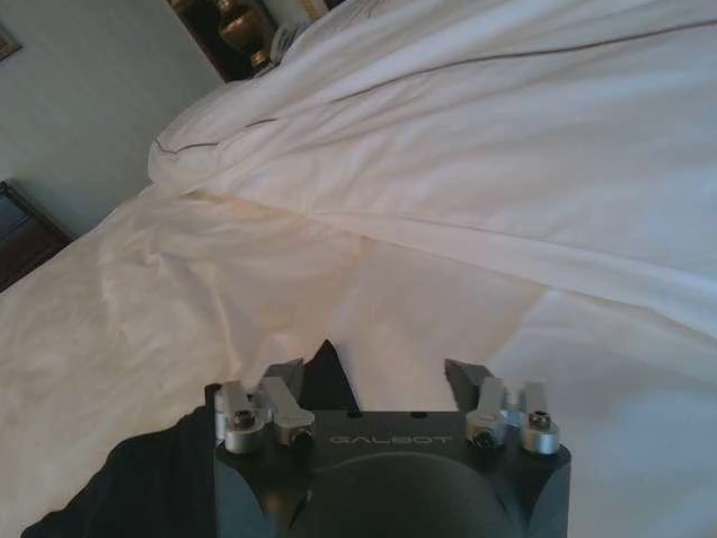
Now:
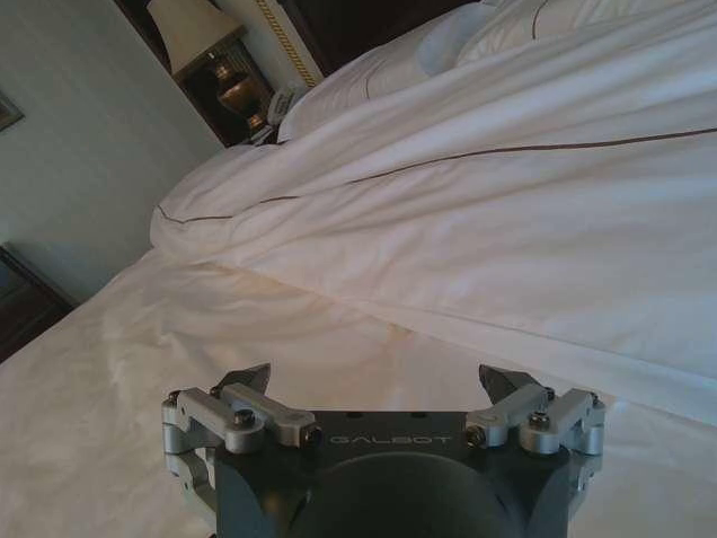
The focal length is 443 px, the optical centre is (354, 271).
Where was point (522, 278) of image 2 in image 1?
[476, 178]
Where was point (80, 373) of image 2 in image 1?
[75, 294]
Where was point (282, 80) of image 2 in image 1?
[286, 13]
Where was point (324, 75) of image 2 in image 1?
[328, 6]
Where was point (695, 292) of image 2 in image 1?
[629, 182]
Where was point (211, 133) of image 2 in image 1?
[214, 73]
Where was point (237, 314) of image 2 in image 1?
[221, 235]
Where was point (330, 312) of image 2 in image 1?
[307, 231]
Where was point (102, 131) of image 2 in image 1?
[101, 66]
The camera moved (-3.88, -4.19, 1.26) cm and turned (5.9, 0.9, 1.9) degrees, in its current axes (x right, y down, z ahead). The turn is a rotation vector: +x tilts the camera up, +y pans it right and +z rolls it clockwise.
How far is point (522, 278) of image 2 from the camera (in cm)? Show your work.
Match in image 1: (476, 178)
Lens distortion: small
With the camera's turn undone = (476, 178) rotated by (-5.9, -0.9, -1.9) degrees = (464, 221)
Shift in x = 464 - 522 = -58 px
Pixels from centre = 464 - 354 = 110 px
Depth = (focal length × move right - pixels from centre × move ahead) / shift = (443 × (-3.88) - 110 × 1.26) / (-58) = (-1718.84 - 138.6) / (-58) = -1857.44 / (-58) = 32.0 cm
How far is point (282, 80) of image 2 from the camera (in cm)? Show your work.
Match in image 1: (286, 13)
Lens distortion: small
With the camera's turn undone = (286, 13) rotated by (-5.9, -0.9, -1.9) degrees = (275, 73)
Shift in x = 275 - 282 = -7 px, too small to triangulate
Depth ≈ 218.7 cm
